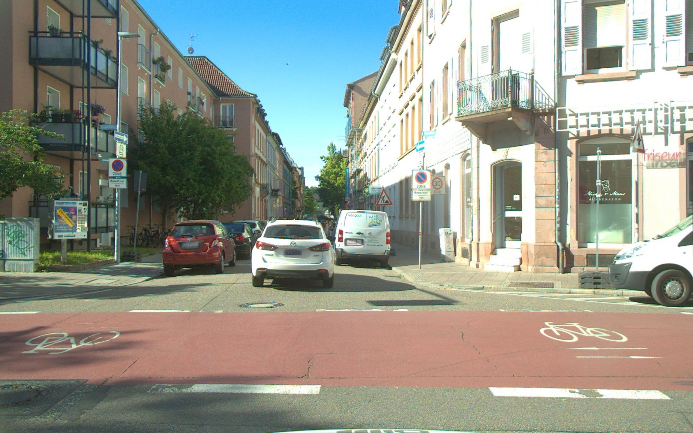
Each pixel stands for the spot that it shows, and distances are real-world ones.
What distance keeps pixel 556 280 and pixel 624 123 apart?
4.54m

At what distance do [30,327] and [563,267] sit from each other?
12624mm

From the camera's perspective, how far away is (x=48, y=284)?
13604mm

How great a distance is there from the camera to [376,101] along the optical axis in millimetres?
49440

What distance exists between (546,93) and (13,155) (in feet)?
49.5

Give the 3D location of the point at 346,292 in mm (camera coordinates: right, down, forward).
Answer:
(-123, 1564, 12005)

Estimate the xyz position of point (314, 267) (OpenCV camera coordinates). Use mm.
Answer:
(-769, 1058, 11950)

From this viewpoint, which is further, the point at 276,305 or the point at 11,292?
the point at 11,292

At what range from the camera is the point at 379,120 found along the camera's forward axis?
4708 cm

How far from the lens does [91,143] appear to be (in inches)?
815

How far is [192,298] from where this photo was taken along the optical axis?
10909mm

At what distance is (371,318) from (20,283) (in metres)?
9.58

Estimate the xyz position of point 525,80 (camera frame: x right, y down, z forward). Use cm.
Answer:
(478, -349, 1608)

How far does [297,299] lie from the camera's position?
428 inches

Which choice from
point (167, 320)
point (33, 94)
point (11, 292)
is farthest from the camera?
point (33, 94)

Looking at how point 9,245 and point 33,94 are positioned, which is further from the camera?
point 33,94

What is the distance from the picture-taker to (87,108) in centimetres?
2547

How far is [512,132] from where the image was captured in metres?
16.6

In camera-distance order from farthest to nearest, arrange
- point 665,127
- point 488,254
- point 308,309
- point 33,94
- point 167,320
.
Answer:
point 33,94
point 488,254
point 665,127
point 308,309
point 167,320

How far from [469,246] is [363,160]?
46.5 meters

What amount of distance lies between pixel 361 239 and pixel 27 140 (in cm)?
1019

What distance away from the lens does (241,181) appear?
34.2 m

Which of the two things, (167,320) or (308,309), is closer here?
(167,320)
